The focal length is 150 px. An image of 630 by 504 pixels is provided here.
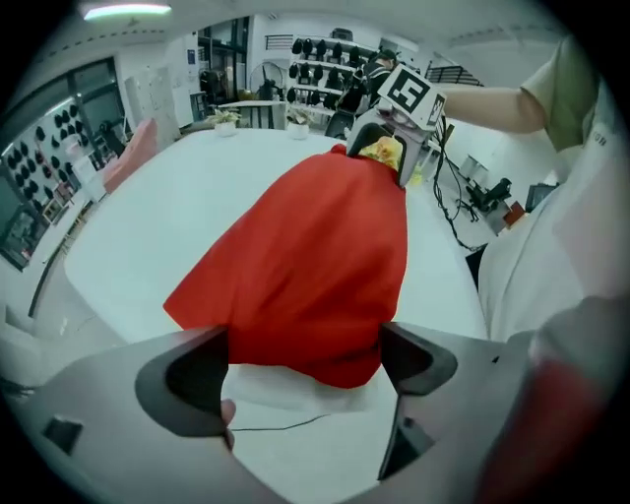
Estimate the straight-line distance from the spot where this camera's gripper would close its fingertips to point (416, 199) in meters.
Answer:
0.337

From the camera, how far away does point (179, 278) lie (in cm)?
12.6

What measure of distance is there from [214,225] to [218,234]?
0.059ft

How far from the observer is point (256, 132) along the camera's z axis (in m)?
0.384

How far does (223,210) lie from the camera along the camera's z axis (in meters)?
0.184

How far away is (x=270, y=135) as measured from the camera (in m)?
0.373

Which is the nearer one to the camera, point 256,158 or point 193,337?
point 193,337

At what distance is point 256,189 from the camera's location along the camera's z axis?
0.710ft

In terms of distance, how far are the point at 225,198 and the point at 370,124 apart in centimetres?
28.8

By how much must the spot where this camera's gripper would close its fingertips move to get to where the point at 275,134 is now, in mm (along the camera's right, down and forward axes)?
(-122, -420, 273)

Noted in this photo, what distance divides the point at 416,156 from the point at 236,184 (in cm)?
30.3

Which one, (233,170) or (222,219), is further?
(233,170)

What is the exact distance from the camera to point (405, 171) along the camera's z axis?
20.2 centimetres

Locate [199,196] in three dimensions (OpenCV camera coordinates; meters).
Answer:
(-0.179, -0.089, 0.194)

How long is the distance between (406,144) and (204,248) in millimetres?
334

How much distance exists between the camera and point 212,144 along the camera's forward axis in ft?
1.026

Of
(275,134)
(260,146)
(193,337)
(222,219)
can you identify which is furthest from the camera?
(275,134)

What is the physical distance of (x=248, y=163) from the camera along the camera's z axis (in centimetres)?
26.1

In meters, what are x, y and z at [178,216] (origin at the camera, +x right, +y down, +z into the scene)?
(-0.192, -0.052, 0.168)

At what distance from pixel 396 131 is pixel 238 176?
0.286 m

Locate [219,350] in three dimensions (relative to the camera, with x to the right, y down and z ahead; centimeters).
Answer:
(-8.0, 8.5, 10.1)

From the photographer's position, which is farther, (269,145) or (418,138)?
(269,145)

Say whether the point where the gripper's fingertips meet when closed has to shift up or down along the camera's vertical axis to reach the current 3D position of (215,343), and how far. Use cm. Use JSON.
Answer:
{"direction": "down", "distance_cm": 2.3}

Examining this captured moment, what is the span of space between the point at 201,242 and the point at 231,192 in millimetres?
99

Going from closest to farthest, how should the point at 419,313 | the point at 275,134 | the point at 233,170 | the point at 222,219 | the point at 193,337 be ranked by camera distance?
1. the point at 193,337
2. the point at 419,313
3. the point at 222,219
4. the point at 233,170
5. the point at 275,134

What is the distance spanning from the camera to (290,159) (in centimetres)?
28.9

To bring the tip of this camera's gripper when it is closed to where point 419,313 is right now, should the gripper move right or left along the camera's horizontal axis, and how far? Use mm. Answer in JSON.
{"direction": "right", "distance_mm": 117}
